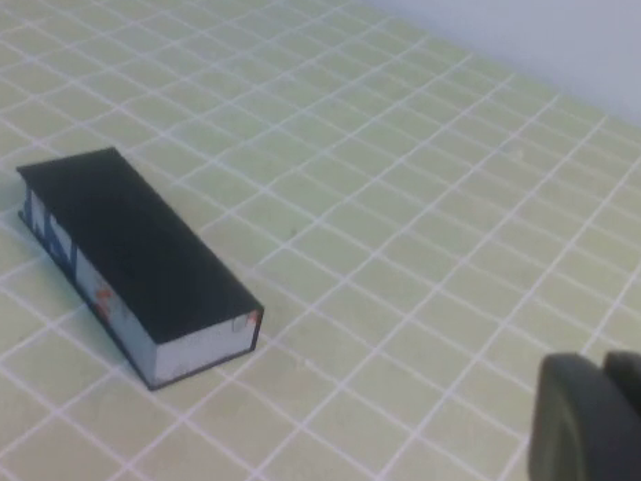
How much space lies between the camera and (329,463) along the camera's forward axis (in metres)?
0.425

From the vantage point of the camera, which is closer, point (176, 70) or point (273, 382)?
point (273, 382)

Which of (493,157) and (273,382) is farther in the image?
(493,157)

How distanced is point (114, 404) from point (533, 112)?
0.502m

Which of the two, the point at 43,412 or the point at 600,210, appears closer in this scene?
the point at 43,412

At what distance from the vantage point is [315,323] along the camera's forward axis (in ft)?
1.668

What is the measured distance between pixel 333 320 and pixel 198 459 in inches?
5.32

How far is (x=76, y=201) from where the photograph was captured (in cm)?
48.6

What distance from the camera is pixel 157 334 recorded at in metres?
0.419

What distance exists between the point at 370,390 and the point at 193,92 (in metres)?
0.321

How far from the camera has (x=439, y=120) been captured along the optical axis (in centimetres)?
73.2

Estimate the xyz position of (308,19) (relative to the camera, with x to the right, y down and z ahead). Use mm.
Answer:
(-12, -218, 833)

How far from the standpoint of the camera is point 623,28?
0.760m

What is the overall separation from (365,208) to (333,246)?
0.056 m

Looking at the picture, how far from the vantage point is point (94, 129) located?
24.12 inches

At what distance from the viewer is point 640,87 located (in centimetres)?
77.3

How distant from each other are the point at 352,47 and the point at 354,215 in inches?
10.46

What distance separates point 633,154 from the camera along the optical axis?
0.756 metres

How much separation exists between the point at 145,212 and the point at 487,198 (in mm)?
283

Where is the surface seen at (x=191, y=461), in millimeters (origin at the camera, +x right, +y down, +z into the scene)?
(-65, 111, 415)

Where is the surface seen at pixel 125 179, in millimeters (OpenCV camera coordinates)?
(-120, -38, 513)
